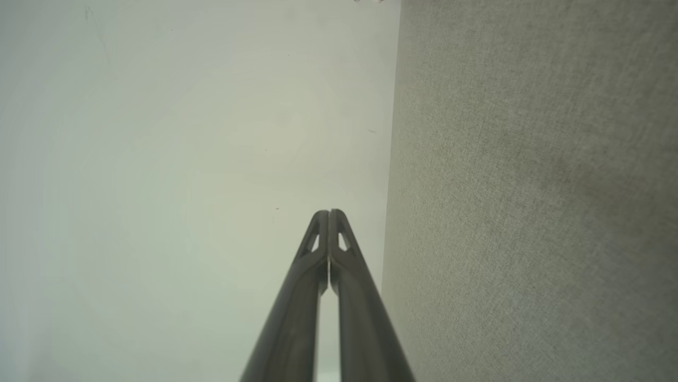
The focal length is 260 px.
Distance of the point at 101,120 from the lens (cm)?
29.3 centimeters from the camera.
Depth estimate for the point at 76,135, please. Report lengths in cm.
29.9 centimeters, roughly.
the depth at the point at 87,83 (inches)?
It's 11.1 inches away.
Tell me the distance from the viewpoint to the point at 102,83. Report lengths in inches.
The camera is 11.0 inches from the point at 102,83.
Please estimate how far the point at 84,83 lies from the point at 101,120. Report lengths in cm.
The distance is about 4.4 centimeters.
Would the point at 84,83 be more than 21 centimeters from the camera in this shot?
yes
